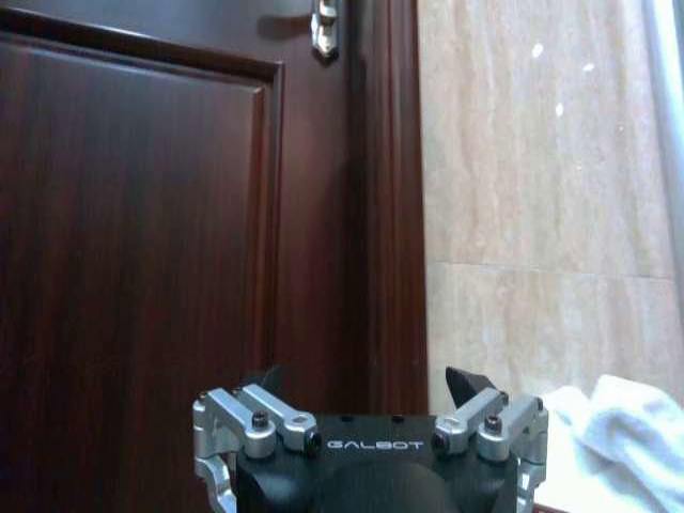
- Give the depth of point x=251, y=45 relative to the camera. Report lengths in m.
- Maybe 0.576 metres.
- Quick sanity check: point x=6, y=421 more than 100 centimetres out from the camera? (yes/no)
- no
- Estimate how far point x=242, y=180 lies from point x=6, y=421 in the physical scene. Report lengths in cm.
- Somewhere around 37.6 centimetres.
